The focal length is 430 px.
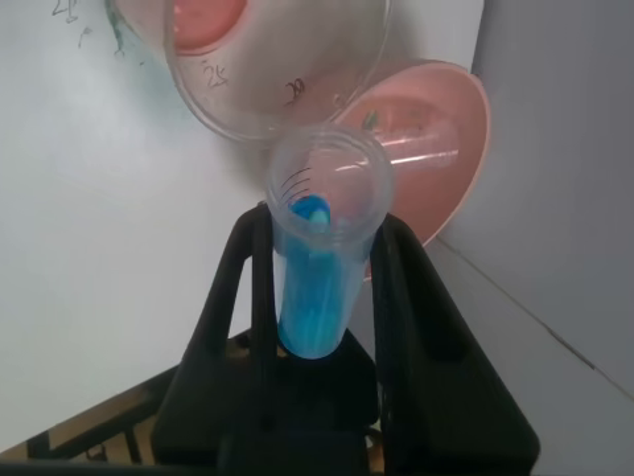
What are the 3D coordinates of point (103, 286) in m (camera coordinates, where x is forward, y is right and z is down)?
(0.279, -0.144, 0.033)

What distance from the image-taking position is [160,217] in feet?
0.892

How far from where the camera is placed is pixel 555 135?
1.033ft

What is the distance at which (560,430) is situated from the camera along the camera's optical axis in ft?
1.418

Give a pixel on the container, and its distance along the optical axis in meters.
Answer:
[276, 60], 0.252 meters

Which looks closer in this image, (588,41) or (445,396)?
(445,396)

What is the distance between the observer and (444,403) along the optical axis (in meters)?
0.071

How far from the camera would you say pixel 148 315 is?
318 millimetres

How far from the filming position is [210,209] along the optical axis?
29.1 cm

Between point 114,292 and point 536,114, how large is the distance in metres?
0.326

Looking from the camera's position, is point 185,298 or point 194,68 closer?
point 194,68

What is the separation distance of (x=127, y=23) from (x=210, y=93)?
0.185 ft

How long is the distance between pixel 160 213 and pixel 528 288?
12.70 inches

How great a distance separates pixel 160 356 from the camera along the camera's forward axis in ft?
1.156

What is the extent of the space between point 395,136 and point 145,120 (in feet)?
0.573

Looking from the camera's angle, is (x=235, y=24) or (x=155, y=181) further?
(x=155, y=181)

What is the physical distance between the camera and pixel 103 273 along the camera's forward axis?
0.273 metres

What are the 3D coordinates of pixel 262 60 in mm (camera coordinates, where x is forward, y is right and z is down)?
(248, -32, -103)
